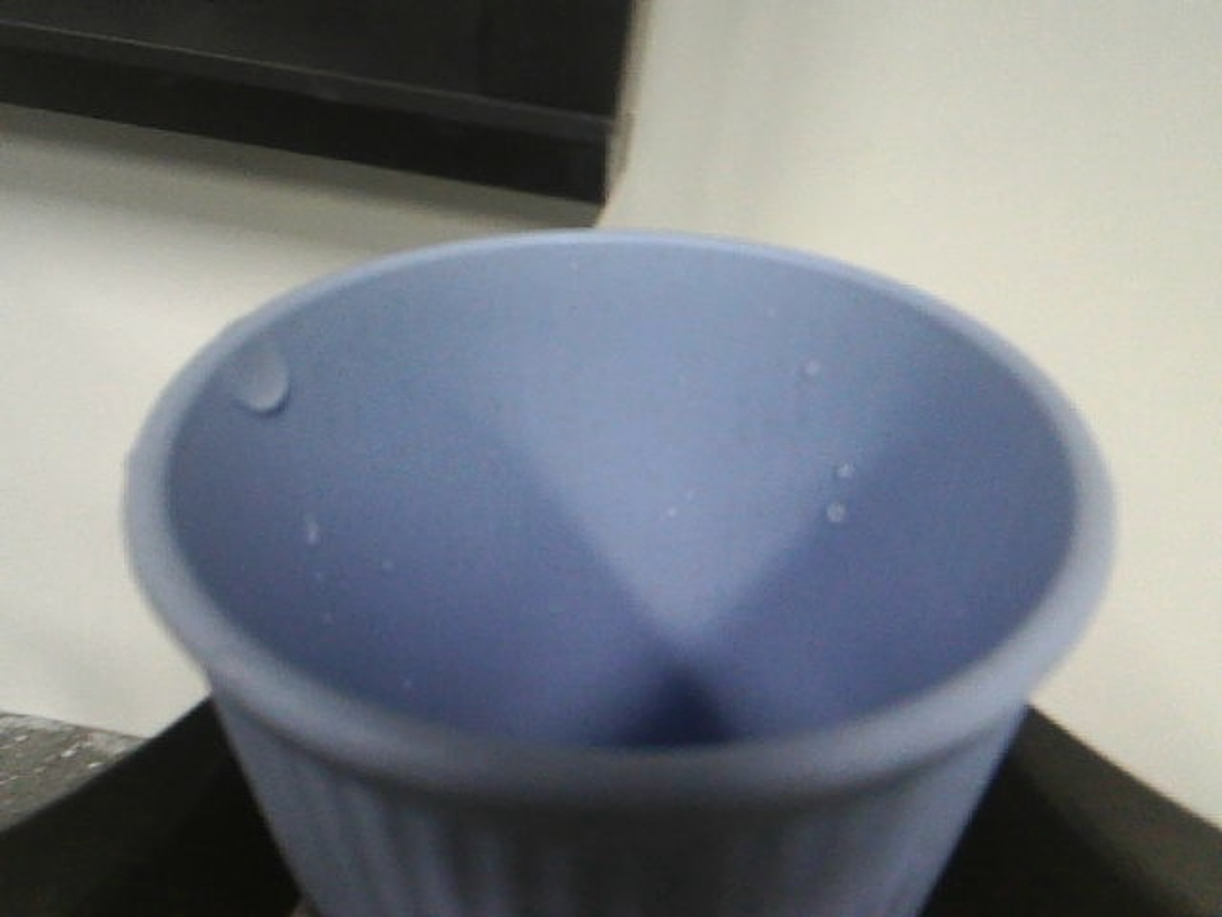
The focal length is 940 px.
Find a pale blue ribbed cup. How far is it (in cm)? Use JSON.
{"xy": [608, 574], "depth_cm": 13.7}
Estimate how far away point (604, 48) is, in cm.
23.6
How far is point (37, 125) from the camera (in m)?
0.335
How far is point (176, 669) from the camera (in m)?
0.443
